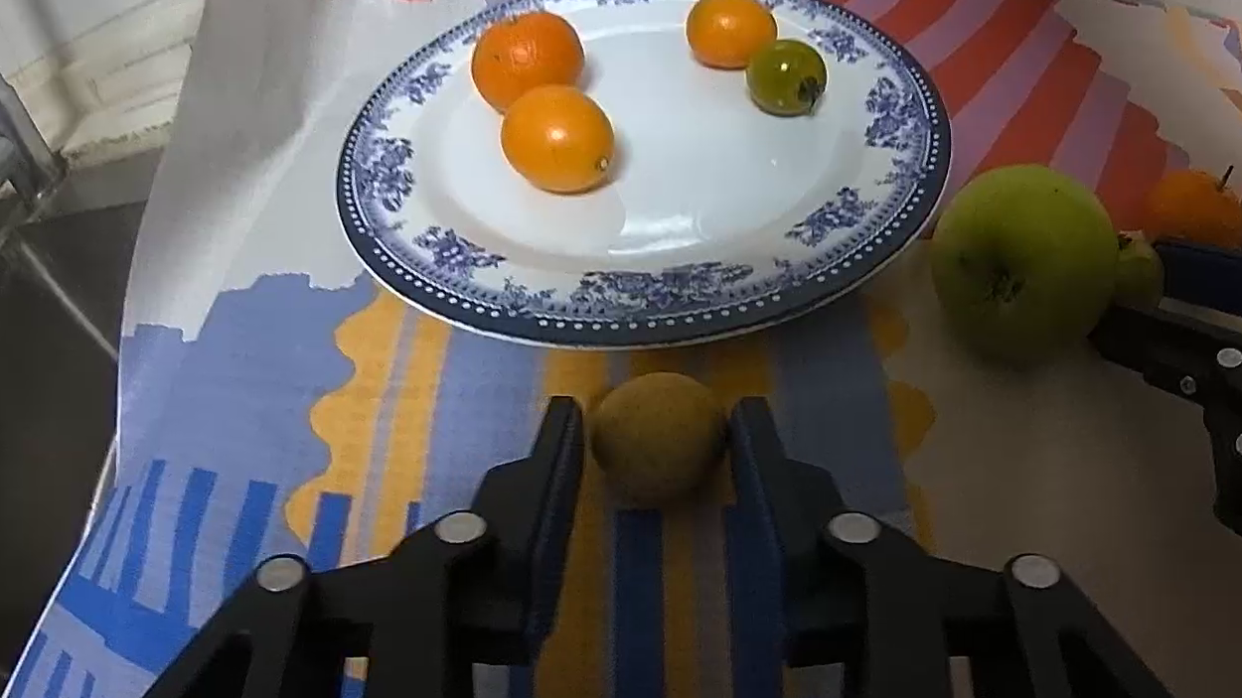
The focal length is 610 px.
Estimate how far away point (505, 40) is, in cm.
20.4
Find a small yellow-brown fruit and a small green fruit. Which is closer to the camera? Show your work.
Small yellow-brown fruit: at (659, 452), depth: about 11.5 cm
Small green fruit: at (785, 77), depth: about 19.9 cm
Compare the depths: 11.5 < 19.9
Closer: small yellow-brown fruit
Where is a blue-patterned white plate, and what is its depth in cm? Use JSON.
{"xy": [902, 142], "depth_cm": 18.5}
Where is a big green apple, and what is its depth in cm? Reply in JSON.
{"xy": [1021, 273], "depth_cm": 11.8}
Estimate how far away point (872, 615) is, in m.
0.060
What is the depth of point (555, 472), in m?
0.096
